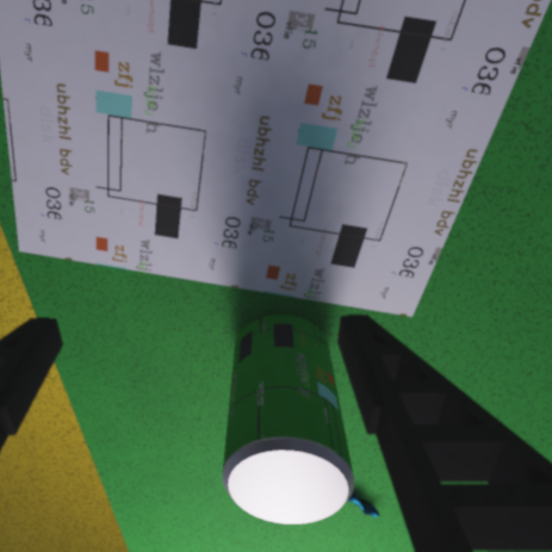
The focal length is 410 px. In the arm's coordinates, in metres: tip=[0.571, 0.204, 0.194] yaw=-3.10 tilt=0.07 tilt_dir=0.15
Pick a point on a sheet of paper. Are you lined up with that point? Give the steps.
Sheet of paper: at (243, 109)
Where the gripper would land: (239, 143)
Offset right in the image ≈ 0.003 m
Offset up in the image ≈ 0.021 m
Image right, in the arm's axes = (cos(yaw), sin(yaw)) = (cos(-3.10), sin(-3.10)) = (-0.999, -0.042)
Image up, in the arm's axes = (-sin(yaw), cos(yaw)) = (0.042, -0.999)
Move = offset right × image right + offset up × image up = 0.003 × (-0.999, -0.042) + 0.021 × (0.042, -0.999) = (-0.002, -0.021) m
Goal = tip + move = (0.571, 0.204) + (-0.002, -0.021) = (0.569, 0.183) m
Distance to move = √((-0.002)² + (-0.021)²) = 0.021 m
Lined up (within 0.02 m)? 0.021 ≥ 0.02, so no
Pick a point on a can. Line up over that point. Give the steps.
Can: at (285, 423)
Where the gripper would land: (239, 143)
Offset right in the image ≈ 0.031 m
Offset up in the image ≈ -0.129 m
Image right, in the arm's axes = (cos(yaw), sin(yaw)) = (cos(-3.10), sin(-3.10)) = (-0.999, -0.042)
Image up, in the arm's axes = (-sin(yaw), cos(yaw)) = (0.042, -0.999)
Move = offset right × image right + offset up × image up = 0.031 × (-0.999, -0.042) + (-0.129) × (0.042, -0.999) = (-0.036, 0.128) m
Goal = tip + move = (0.571, 0.204) + (-0.036, 0.128) = (0.535, 0.332) m
Distance to move = √((-0.036)² + 0.128²) = 0.133 m
Already lined up (within 0.02 m)? 0.133 ≥ 0.02, so no
